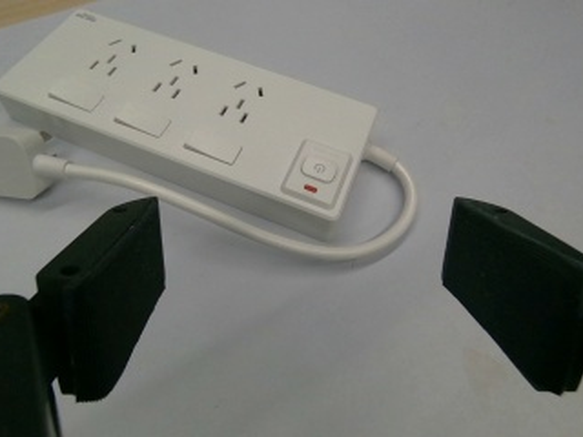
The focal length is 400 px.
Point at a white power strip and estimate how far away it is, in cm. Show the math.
Pixel: (239, 132)
Edge pixels: (25, 56), (354, 175)
Size in the image = √((354 - 25)² + (175 - 56)²) = 350 px
Physical size ≈ 21.3 cm
Distance from the camera = focal length · physical size / size in the image = 400 · 21.3 / 350 = 24.3 cm
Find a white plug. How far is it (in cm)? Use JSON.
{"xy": [0, 148], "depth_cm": 19.8}
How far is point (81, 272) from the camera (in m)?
0.071
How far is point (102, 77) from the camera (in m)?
0.237
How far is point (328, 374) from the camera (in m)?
0.187
